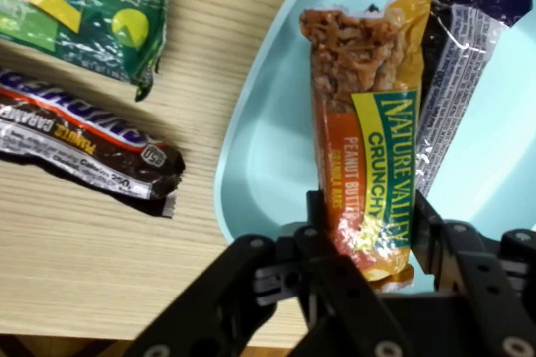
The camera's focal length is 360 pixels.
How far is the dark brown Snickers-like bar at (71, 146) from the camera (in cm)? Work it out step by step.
Actual size: about 3.5 cm
Endpoints: (60, 177), (87, 103)
Size in the image = sqrt((87 - 60)^2 + (177 - 103)^2) = 79 px
Distance from the camera = focal length * actual size / size in the image = 360 * 3.5 / 79 = 15.9 cm
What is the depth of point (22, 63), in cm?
16.3
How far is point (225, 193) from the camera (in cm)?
18.0
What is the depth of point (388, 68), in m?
0.126
